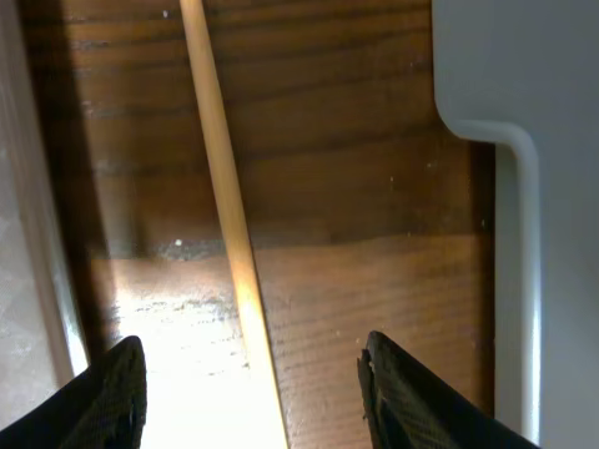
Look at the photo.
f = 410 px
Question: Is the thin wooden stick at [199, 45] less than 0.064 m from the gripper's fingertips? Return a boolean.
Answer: false

